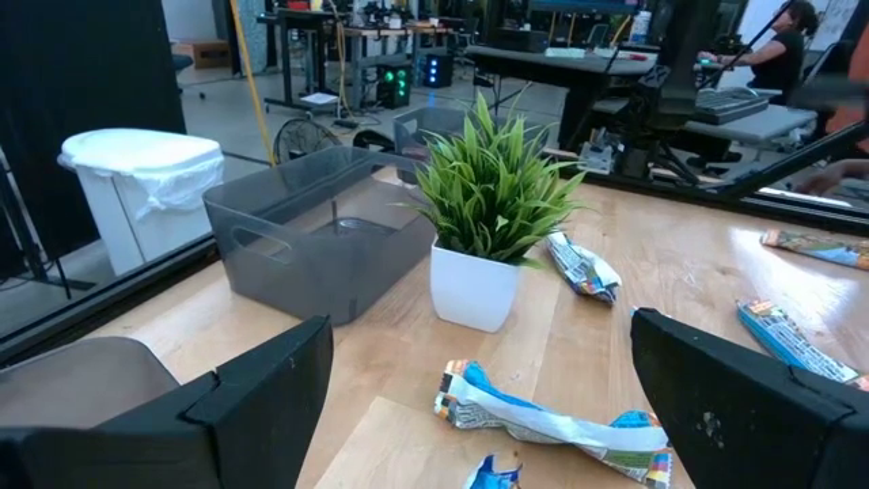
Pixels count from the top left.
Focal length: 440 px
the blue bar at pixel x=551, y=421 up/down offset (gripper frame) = 4 inches down
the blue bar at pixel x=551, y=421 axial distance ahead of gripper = 4 inches
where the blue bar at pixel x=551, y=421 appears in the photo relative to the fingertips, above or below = below
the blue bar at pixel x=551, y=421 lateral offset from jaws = 2 inches to the right
